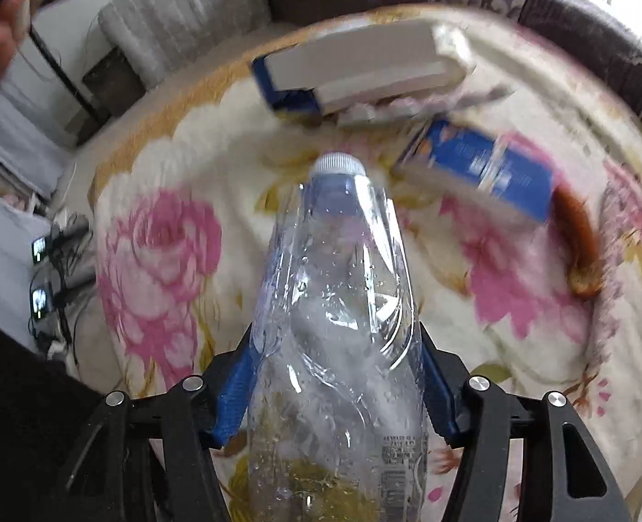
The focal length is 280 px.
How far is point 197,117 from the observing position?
260mm

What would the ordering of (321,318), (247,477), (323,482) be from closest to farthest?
(323,482), (321,318), (247,477)

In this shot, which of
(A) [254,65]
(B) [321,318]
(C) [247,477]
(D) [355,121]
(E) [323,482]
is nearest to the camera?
(E) [323,482]

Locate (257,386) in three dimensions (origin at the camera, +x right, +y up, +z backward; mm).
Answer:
(-22, -43, -89)

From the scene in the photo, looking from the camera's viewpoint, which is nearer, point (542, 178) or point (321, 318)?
point (321, 318)

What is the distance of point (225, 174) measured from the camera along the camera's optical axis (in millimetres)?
213

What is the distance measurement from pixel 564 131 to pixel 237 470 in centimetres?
37.5

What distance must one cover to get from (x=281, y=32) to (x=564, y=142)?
115.0cm

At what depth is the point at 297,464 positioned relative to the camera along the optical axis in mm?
71

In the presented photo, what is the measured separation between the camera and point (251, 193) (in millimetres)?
200

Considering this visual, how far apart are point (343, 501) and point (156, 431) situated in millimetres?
60

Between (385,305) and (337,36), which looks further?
(337,36)

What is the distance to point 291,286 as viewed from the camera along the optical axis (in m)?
0.106

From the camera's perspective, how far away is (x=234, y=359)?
3.51 inches

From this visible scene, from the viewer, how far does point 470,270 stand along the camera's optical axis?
0.487 ft

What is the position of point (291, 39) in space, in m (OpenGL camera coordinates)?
(-0.046, 0.301, -0.298)

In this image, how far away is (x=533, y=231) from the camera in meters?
0.144

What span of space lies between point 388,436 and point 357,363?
2.7 centimetres

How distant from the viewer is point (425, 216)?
167mm

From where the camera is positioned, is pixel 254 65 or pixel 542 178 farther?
pixel 254 65

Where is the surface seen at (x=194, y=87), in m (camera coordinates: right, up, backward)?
(-0.169, 0.224, -0.294)

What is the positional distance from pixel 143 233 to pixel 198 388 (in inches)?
7.63

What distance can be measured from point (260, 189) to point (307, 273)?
0.115 m
